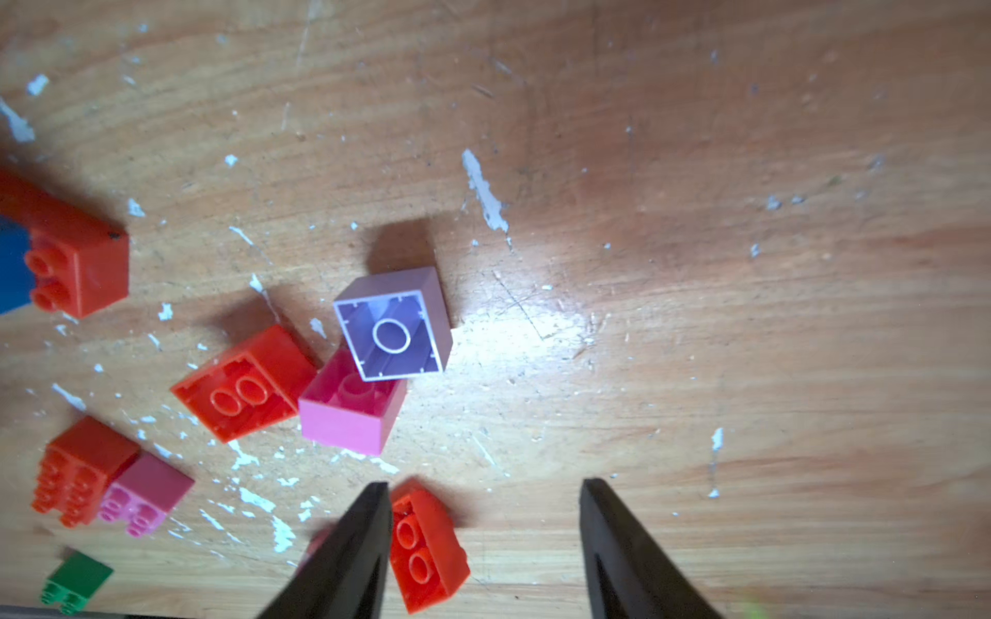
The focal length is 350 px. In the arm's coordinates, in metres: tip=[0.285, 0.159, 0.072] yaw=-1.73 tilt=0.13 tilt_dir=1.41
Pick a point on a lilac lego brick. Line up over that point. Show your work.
Lilac lego brick: pixel (390, 308)
Spot straight below the gripper: (506, 362)
Gap right in the picture: about -0.040 m
Gap up in the picture: about 0.031 m
Picture right, in the arm's axes = (cos(yaw), sin(yaw)) = (cos(-1.73), sin(-1.73)) = (-0.159, -0.987)
Picture up, in the arm's axes = (-sin(yaw), cos(yaw)) = (0.987, -0.159)
Move = gap right * picture right + gap up * picture up = -0.040 * (-0.159, -0.987) + 0.031 * (0.987, -0.159) = (0.037, 0.035) m
New position = tip + move = (0.285, 0.159) + (0.037, 0.035) = (0.322, 0.194) m
Distance to move = sqrt(0.037^2 + 0.035^2) = 0.051 m
Lined up before the move (within 0.02 m)? 0.051 >= 0.02, so no
